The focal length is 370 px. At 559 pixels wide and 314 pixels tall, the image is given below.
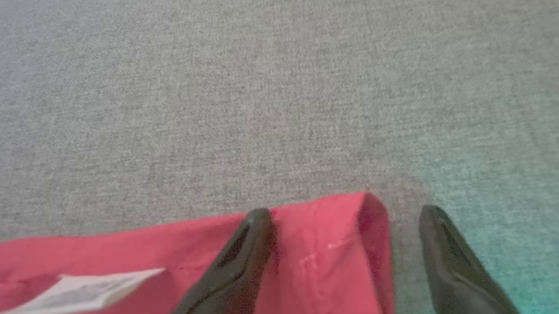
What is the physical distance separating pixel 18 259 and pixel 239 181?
67 mm

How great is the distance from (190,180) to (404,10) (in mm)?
101

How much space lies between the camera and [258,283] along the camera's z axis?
0.089 m

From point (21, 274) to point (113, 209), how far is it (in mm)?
30

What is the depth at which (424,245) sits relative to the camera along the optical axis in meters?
0.088

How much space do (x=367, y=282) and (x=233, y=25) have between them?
0.119m

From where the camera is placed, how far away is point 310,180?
11.0 cm

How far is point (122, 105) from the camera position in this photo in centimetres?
14.8

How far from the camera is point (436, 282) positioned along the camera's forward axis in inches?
3.04

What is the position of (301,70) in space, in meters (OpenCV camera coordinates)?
(0.008, -0.031, 0.135)

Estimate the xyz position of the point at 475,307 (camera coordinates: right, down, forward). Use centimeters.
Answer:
(3.9, 3.0, 6.6)

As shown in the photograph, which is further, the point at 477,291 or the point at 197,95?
the point at 197,95

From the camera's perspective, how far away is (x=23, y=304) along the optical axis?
0.111 m

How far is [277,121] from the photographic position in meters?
0.125

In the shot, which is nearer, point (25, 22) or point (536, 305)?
point (536, 305)

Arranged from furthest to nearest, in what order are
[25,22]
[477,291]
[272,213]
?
[25,22] > [272,213] > [477,291]

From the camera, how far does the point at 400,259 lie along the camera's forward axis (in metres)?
0.092

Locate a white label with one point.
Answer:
(63,297)
